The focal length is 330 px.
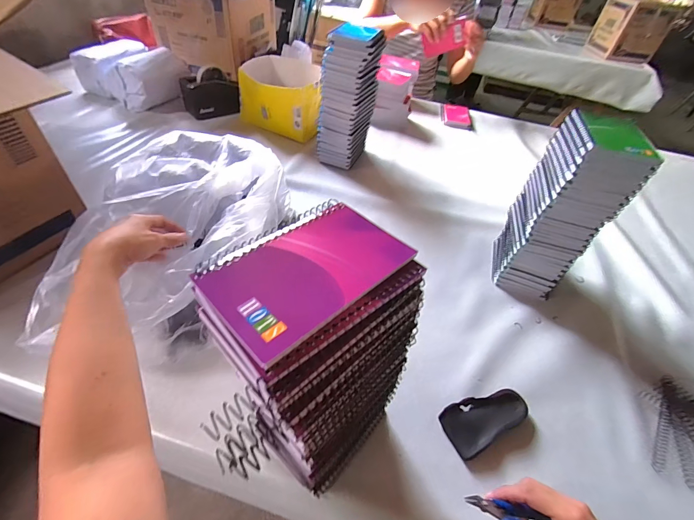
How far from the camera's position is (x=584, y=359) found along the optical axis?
49.8 centimetres

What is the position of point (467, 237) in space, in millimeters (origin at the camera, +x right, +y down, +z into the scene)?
(250, -47, 680)

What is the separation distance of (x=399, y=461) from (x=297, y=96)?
0.79m

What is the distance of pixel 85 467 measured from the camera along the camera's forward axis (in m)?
0.22

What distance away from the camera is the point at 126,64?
0.82 m

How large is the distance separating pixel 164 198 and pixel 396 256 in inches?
15.98

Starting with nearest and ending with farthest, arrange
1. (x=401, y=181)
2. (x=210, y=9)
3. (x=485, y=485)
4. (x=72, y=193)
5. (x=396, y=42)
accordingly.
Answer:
(x=485, y=485) < (x=72, y=193) < (x=401, y=181) < (x=210, y=9) < (x=396, y=42)

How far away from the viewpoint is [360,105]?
29.12 inches

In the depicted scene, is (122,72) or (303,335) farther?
(122,72)

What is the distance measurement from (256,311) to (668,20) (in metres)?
2.63

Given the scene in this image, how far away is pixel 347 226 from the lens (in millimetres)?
247

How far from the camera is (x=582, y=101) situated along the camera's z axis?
206.3 centimetres

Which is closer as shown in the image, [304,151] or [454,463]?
[454,463]

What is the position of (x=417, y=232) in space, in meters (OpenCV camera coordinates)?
(0.144, -0.057, 0.673)

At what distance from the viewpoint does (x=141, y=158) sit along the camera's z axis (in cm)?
58.0

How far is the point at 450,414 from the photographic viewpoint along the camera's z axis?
1.415 ft

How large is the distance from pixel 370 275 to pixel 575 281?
62.0 centimetres

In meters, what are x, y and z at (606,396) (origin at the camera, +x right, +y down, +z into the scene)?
(0.365, 0.192, 0.461)

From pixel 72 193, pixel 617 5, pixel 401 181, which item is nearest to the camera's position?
pixel 72 193

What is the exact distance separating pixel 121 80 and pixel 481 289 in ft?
3.27

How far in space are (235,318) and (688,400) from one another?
67.0 centimetres

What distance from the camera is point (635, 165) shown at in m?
0.42
